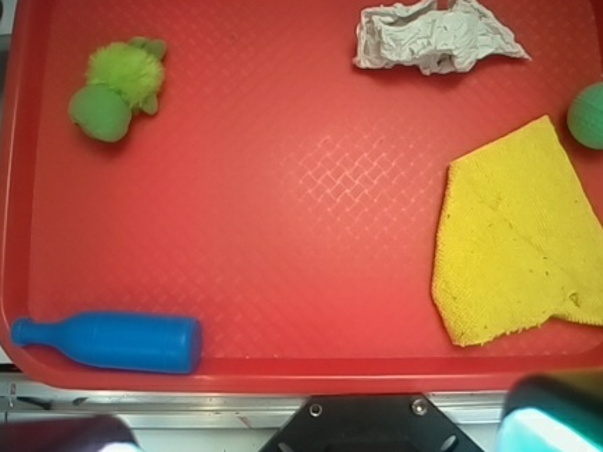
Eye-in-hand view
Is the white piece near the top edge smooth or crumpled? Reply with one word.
Crumpled

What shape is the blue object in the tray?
It is shaped like a bottle, with a wide body that tapers to a narrow neck.

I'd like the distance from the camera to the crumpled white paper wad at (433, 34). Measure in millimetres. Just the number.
298

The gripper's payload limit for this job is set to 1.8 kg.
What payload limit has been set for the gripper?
1.8 kg

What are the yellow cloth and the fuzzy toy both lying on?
The red tray.

